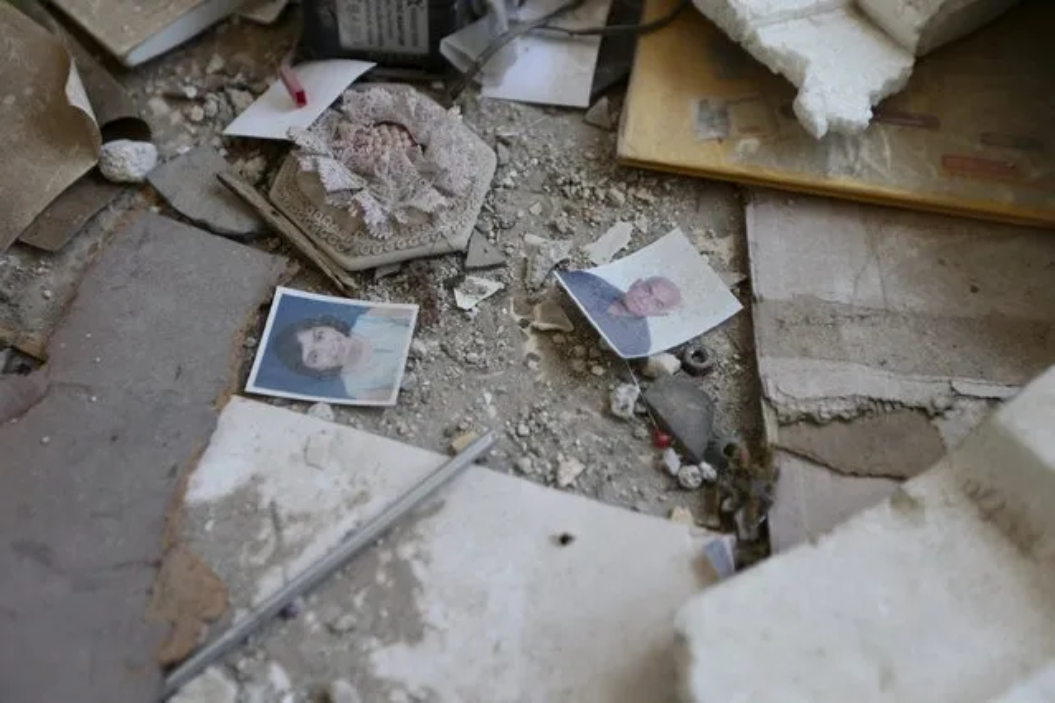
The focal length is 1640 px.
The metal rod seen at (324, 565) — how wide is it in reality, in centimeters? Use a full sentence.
The true width of the metal rod seen at (324, 565) is 0.5 cm.
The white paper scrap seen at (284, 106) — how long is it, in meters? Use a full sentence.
End to end, the white paper scrap seen at (284, 106) spans about 0.058 m.
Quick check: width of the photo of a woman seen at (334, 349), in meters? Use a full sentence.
A grasp on the photo of a woman seen at (334, 349) requires a jaw opening of about 0.035 m.
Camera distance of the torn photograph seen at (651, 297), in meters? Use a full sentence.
The range from the camera to the torn photograph seen at (651, 297) is 0.563 m.
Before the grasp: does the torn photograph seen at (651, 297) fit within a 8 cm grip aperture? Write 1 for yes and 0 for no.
1
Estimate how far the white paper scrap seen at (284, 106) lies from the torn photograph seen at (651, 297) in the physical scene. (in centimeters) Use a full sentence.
Taking depth into account, the torn photograph seen at (651, 297) and the white paper scrap seen at (284, 106) are 15.5 cm apart.
